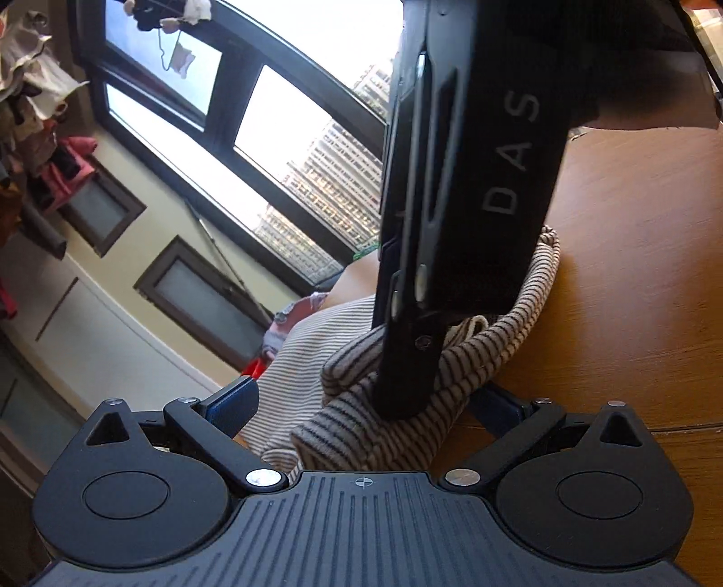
depth of the surface at (172, 274) - 1.8 meters
farthest of the surface at (467, 445) and the surface at (246, 363) - The surface at (246, 363)
the surface at (337, 34) distance from viewpoint - 0.8 meters
depth reading for the surface at (254, 215) - 1.8 meters
